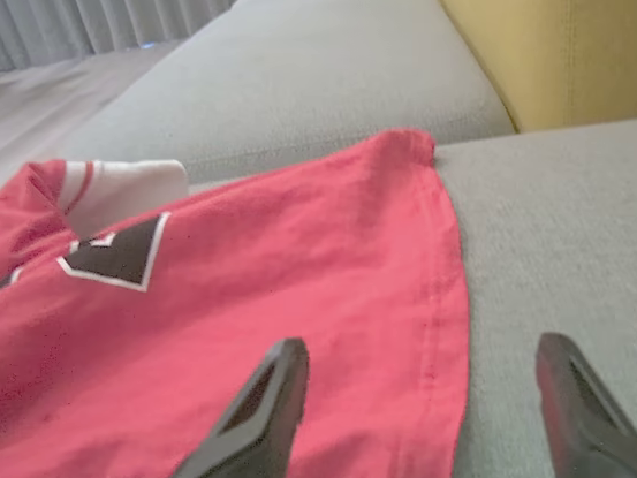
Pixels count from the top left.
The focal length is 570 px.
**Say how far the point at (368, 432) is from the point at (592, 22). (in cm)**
46.5 cm

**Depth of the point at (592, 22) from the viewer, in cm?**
49.4 cm

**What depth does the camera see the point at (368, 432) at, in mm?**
179 mm

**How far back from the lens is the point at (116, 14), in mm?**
3797 mm

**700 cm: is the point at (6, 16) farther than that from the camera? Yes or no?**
No

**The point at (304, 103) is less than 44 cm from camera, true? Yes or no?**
No

